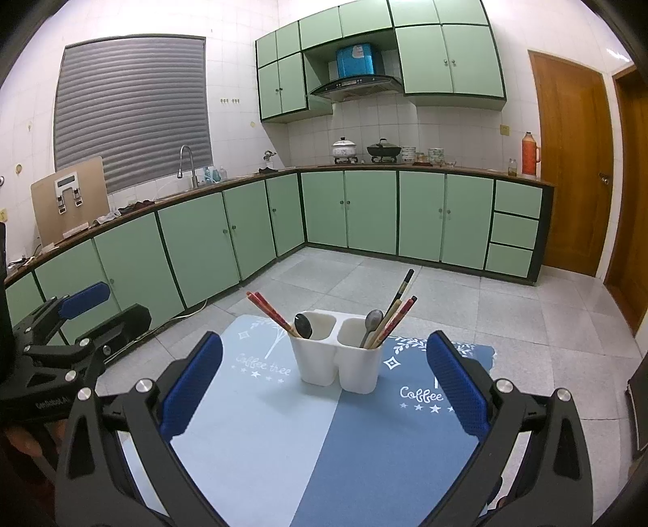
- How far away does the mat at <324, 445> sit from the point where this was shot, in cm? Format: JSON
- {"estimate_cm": 30.6}
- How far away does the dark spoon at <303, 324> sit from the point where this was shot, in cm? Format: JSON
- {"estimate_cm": 41.7}
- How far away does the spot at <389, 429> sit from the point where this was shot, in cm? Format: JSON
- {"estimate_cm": 31.9}
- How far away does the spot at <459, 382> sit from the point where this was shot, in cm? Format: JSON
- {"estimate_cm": 8.0}
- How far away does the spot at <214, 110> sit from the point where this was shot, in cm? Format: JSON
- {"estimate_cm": 181.5}
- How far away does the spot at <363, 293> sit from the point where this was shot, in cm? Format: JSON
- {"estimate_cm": 163.1}
